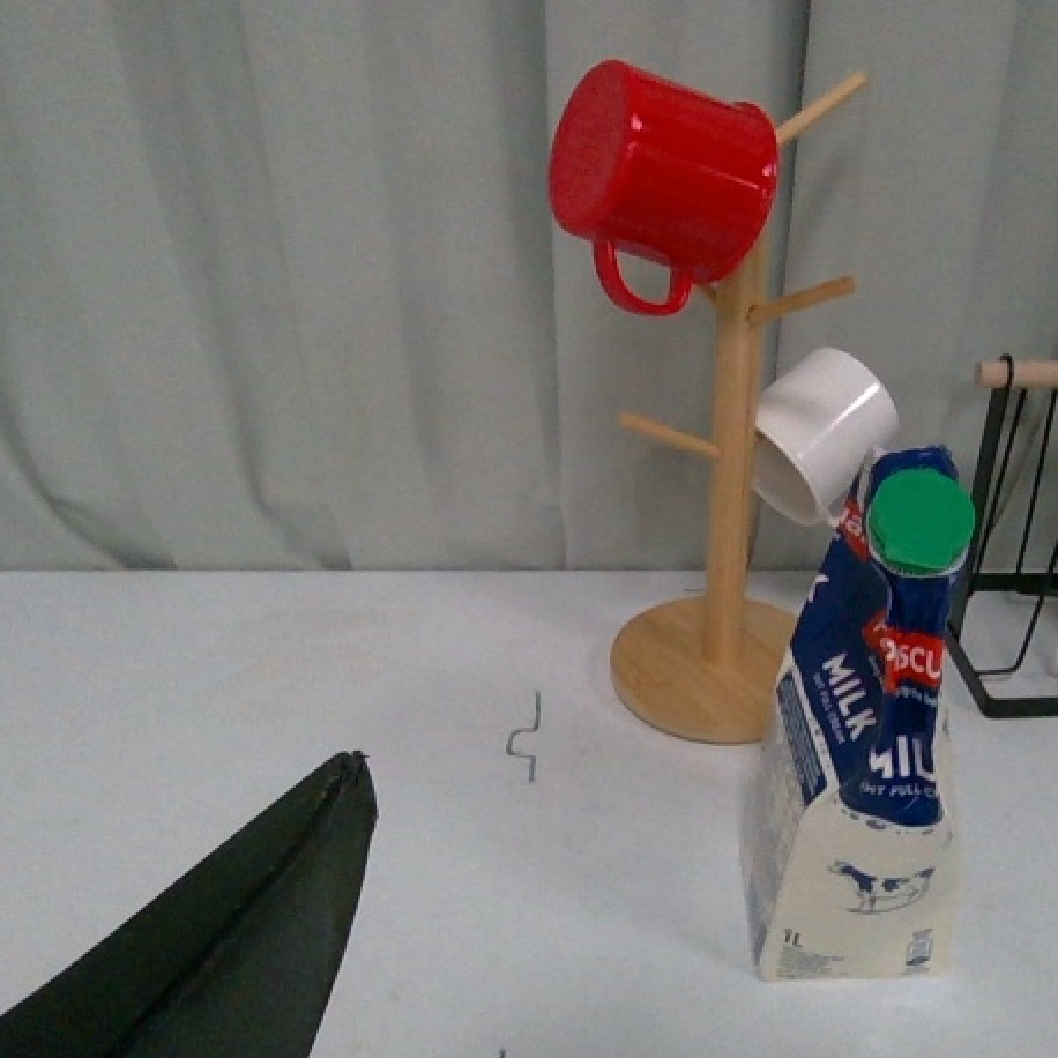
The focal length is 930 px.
Seen from the camera, the cup near (664, 172) lies at a depth of 13.5 inches.
Seen from the camera, the green cap near (920, 513) lies at a depth of 10.5 inches.
To fit around the cup near (664, 172), the fingers should spread 3.5 inches.
In reality, the green cap near (920, 513) is 1.2 inches wide.
